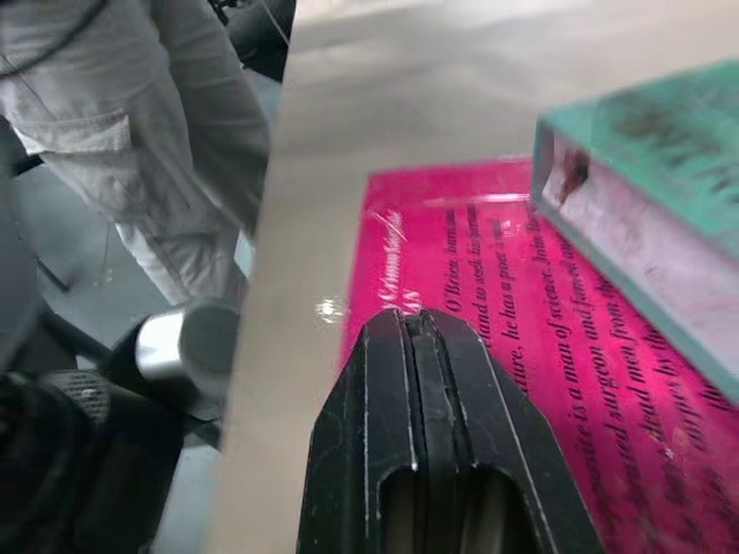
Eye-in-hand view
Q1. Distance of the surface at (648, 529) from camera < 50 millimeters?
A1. no

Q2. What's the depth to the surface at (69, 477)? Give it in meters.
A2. 0.214

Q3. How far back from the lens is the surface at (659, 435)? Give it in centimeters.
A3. 9.4

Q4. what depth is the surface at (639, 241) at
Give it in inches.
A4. 4.5

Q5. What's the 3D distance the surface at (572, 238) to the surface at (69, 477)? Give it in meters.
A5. 0.242

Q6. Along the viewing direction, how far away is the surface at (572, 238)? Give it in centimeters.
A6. 13.5

